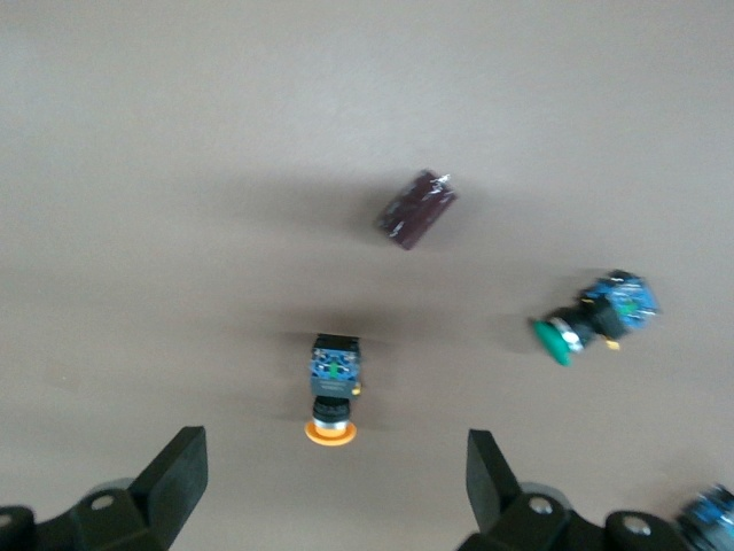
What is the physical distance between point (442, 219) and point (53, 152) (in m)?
0.284

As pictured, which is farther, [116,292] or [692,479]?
[692,479]

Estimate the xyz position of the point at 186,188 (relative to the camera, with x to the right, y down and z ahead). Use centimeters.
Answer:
(-13.3, -6.4, 32.1)

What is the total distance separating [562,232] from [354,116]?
0.171 metres

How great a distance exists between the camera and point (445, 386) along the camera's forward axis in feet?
1.172

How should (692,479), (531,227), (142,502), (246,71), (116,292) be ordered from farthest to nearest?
(692,479) > (116,292) > (531,227) > (246,71) > (142,502)

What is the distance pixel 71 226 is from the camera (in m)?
0.330

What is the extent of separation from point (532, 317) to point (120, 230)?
12.53 inches

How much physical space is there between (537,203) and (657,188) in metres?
0.085

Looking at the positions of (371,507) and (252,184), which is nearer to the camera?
(252,184)

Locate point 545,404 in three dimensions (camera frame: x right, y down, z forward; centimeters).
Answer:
(14.3, 10.4, 36.0)

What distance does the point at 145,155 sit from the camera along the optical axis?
1.033 ft

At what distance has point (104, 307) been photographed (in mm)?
346

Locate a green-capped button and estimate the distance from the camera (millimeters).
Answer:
(592,315), 315 millimeters

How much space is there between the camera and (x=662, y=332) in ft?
1.118

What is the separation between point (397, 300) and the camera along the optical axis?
1.114 ft

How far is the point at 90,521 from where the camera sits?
0.099m

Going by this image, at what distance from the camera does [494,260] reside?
0.329m
